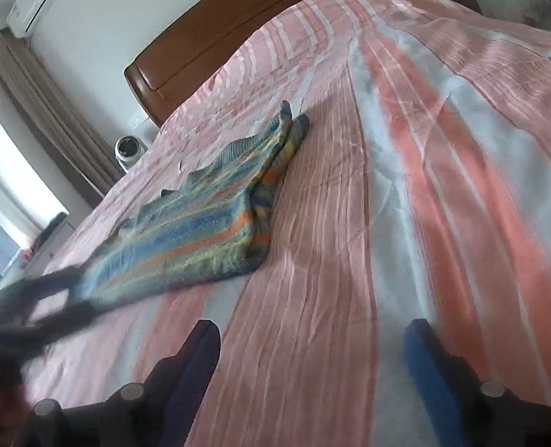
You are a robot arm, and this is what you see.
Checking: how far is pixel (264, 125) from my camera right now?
48.4 cm

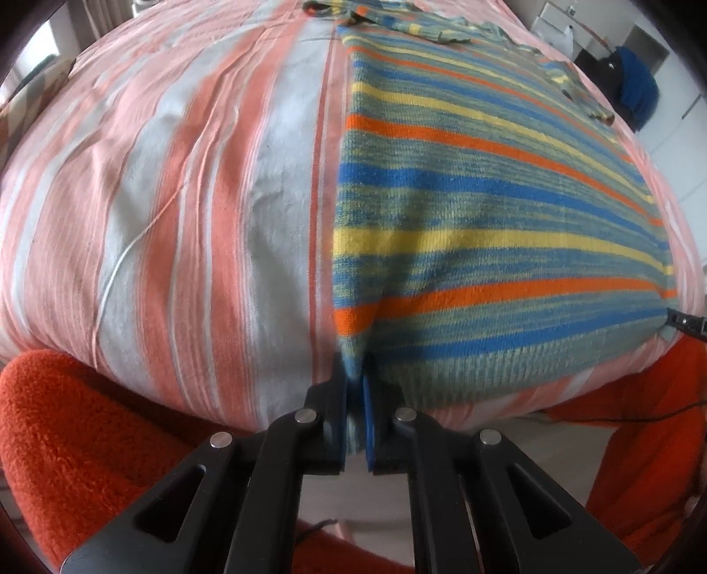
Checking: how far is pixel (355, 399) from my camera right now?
9.8 cm

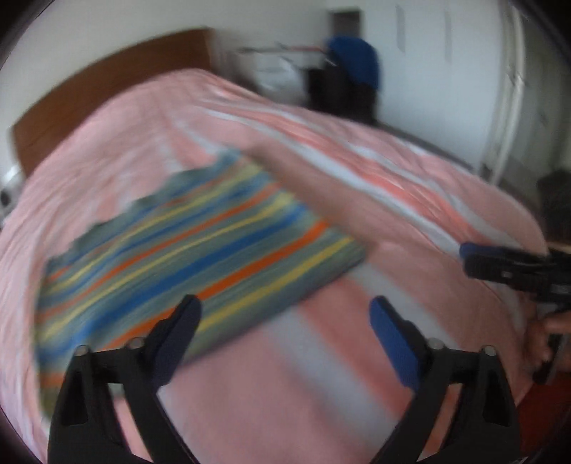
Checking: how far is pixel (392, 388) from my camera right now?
10.0 cm

